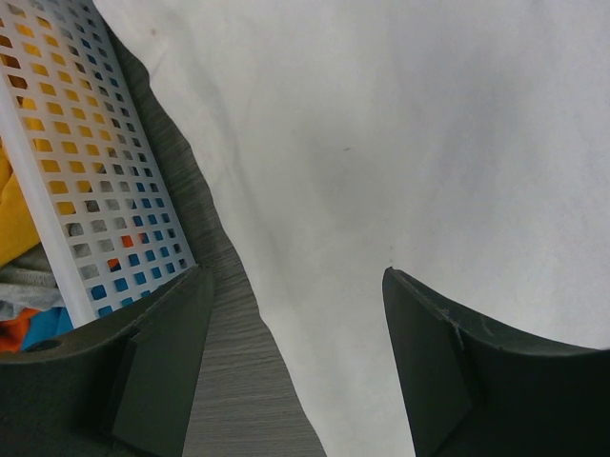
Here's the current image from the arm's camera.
more distant: the spot at x=131, y=306 or the spot at x=249, y=253 - the spot at x=249, y=253
farther of the spot at x=276, y=222 and the spot at x=34, y=280 - the spot at x=276, y=222
Distance (the spot at x=131, y=306, the spot at x=216, y=49) - 18.0 centimetres
camera range to the spot at x=80, y=437 - 6.5 centimetres
the spot at x=238, y=86 z-depth - 22.3 centimetres
line length the spot at x=80, y=437 to the spot at x=276, y=222 - 16.9 centimetres
the spot at x=216, y=49 z-depth - 22.6 centimetres
